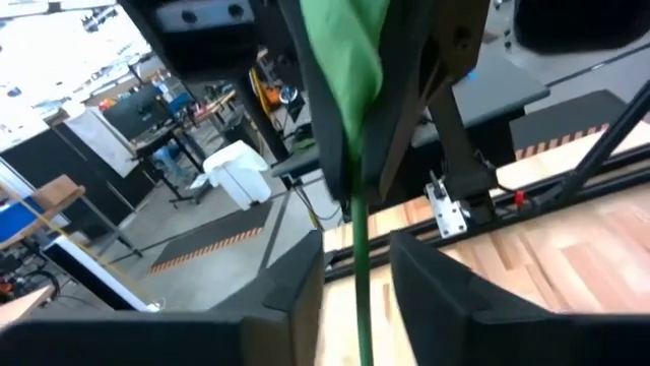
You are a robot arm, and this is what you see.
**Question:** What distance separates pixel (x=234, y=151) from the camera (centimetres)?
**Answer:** 313.5

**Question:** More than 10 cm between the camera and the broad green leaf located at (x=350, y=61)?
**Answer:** No.

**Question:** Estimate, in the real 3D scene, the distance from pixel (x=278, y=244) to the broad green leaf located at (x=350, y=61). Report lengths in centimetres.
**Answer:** 258.1

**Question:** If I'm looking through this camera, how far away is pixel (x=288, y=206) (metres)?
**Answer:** 2.988

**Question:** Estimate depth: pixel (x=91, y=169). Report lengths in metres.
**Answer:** 4.568

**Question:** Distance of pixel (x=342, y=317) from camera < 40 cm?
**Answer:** No.

